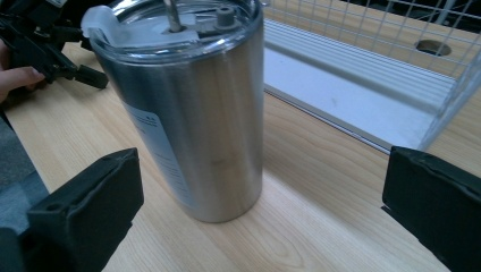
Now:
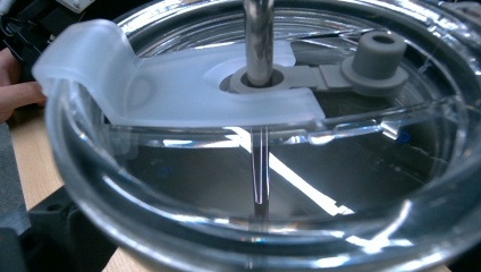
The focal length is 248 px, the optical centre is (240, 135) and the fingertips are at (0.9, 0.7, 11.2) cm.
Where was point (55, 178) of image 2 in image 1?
[53, 142]
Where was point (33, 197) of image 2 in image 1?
[37, 157]
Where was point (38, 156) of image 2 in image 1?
[34, 128]
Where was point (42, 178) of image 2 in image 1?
[42, 143]
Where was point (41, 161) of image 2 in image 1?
[38, 131]
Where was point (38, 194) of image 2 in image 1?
[40, 154]
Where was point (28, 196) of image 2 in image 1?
[33, 157]
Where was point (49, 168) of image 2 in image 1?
[46, 135]
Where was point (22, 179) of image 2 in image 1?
[25, 146]
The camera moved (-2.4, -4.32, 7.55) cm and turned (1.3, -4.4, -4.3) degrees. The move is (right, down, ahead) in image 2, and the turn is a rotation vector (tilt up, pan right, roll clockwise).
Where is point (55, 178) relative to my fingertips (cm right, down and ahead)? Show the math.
In image 1: (53, 142)
Lens distortion: small
With the camera's turn undone = (53, 142) rotated by (-1.3, 4.4, 4.3) degrees = (81, 134)
Shift in y = 134 - 178 = -44 px
Pixels from centre = 134 - 135 = -1 px
Depth = (focal length · move down - pixels from centre · move ahead) / shift = (248 · (-4.32) - (-1) · 7.55) / (-44) = (-1071.36 - (-7.55)) / (-44) = -1063.81 / (-44) = 24.2 cm
Right of the camera ≈ -18.3 cm
Down from the camera ≈ 4.2 cm
Offset = (right, down, depth) - fingertips = (-18.3, 4.2, 24.2) - (0.9, 0.7, 11.2) = (-19.2, 3.5, 13.0) cm
Between the fingers? no
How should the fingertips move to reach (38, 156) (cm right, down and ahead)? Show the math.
In image 1: (34, 128)
Lens distortion: small
With the camera's turn undone = (34, 128) rotated by (-1.3, 4.4, 4.3) degrees = (65, 120)
Shift in y = 120 - 156 = -36 px
Pixels from centre = 120 - 135 = -15 px
Depth = (focal length · move down - pixels from centre · move ahead) / shift = (248 · (-4.32) - (-15) · 7.55) / (-36) = (-1071.36 - (-113.25)) / (-36) = -958.11 / (-36) = 26.6 cm
Right of the camera ≈ -22.0 cm
Down from the camera ≈ 2.3 cm
Offset = (right, down, depth) - fingertips = (-22.0, 2.3, 26.6) - (0.9, 0.7, 11.2) = (-22.9, 1.6, 15.4) cm
Between the fingers? no
